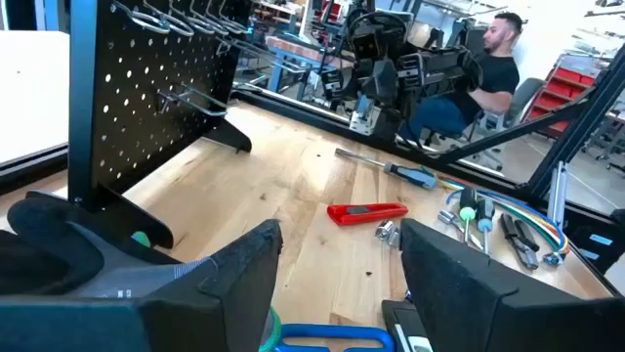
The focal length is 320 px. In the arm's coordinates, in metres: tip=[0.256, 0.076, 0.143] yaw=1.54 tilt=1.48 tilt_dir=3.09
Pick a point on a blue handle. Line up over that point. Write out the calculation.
Blue handle: at (327, 332)
Spot straight below the gripper: below the image
Gap right in the image ≈ 0.040 m
Gap up in the image ≈ 0.086 m
Image right, in the arm's axes = (cos(yaw), sin(yaw)) = (cos(1.54), sin(1.54)) = (0.031, 1.000)
Image up, in the arm's axes = (-sin(yaw), cos(yaw)) = (-1.000, 0.031)
Move = gap right × image right + gap up × image up = 0.040 × (0.031, 1.000) + 0.086 × (-1.000, 0.031) = (-0.085, 0.043) m
New position = tip + move = (0.256, 0.076) + (-0.085, 0.043) = (0.171, 0.119) m
Length of the move = √((-0.085)² + 0.043²) = 0.095 m
Lined up before moving (within 0.02 m)? 0.095 ≥ 0.02, so no
